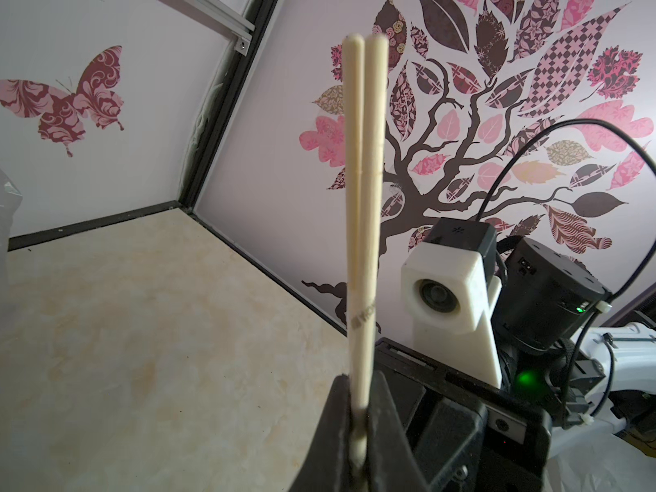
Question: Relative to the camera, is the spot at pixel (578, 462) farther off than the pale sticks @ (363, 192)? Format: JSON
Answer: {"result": true}

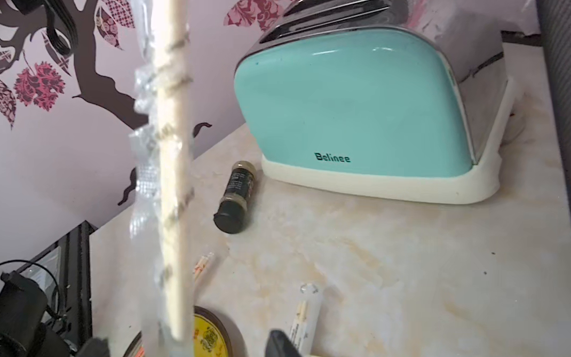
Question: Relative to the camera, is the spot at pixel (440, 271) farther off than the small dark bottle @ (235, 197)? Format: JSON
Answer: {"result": false}

